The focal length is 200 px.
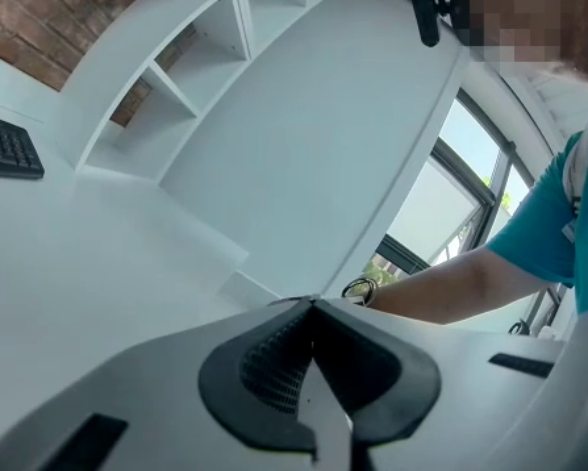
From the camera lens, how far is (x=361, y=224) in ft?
3.004

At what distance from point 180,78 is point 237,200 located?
0.532 meters

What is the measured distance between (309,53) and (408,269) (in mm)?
1474

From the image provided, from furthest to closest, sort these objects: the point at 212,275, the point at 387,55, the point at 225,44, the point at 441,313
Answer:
the point at 387,55 → the point at 225,44 → the point at 212,275 → the point at 441,313

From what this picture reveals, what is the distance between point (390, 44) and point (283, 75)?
723 mm

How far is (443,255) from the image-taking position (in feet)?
4.926

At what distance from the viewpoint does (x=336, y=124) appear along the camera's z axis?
0.835 meters

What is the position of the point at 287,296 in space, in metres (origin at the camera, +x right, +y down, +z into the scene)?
(-0.033, 0.293, 0.943)

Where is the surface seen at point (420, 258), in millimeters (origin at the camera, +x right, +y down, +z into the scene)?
(872, 182, 1230)

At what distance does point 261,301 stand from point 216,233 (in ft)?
0.786

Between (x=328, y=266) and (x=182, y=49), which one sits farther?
(x=328, y=266)

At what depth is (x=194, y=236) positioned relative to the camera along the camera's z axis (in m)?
0.472

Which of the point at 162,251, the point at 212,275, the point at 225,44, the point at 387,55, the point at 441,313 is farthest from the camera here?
the point at 387,55

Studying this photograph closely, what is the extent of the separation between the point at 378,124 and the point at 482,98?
4.517 ft

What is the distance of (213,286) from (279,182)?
24.03 inches

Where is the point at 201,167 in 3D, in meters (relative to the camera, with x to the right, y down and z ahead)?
(-0.430, -0.302, 0.843)

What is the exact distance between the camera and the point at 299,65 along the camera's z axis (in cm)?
78.1

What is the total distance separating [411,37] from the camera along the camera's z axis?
0.768 meters

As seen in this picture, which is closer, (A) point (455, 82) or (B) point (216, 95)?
(B) point (216, 95)

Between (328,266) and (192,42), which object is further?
(328,266)

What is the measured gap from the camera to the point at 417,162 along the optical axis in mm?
883

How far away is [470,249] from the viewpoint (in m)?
1.277

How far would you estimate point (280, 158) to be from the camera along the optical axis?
0.849 m
